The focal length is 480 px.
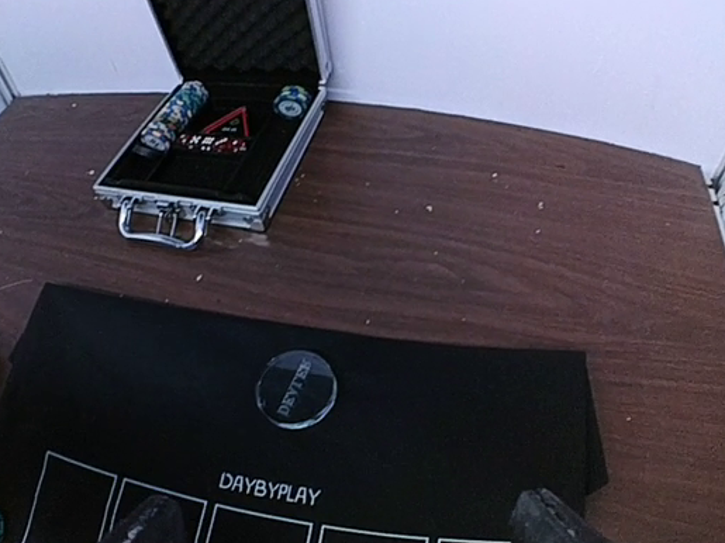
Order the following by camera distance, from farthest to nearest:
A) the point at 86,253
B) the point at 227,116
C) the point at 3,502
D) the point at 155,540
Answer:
the point at 227,116
the point at 86,253
the point at 3,502
the point at 155,540

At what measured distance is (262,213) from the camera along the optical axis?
1.417 ft

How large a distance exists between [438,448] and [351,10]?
44.1 cm

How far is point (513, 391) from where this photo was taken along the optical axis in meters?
0.328

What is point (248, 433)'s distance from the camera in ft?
1.075

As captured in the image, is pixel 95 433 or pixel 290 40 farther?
pixel 290 40

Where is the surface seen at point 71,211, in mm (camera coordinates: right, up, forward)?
(-338, 70, 483)

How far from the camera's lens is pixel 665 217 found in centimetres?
43.7

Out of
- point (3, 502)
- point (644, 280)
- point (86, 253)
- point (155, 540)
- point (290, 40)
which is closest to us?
point (155, 540)

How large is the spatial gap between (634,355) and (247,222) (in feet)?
1.193

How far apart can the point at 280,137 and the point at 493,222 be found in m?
0.241

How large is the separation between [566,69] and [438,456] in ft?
1.351

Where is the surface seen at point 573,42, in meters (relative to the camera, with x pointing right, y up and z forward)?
(0.223, 0.238, 0.429)

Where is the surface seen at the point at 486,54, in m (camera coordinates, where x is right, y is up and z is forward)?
(0.137, 0.235, 0.473)

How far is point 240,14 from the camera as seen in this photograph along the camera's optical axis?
0.467m

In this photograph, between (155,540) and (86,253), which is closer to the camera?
(155,540)

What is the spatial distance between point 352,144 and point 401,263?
0.174 m

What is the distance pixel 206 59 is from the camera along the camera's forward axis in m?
0.540

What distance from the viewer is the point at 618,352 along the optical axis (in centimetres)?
35.3

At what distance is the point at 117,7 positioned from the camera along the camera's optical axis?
524mm

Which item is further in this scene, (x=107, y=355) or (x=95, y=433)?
(x=107, y=355)

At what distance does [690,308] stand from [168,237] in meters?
0.500

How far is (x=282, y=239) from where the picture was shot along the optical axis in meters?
0.438
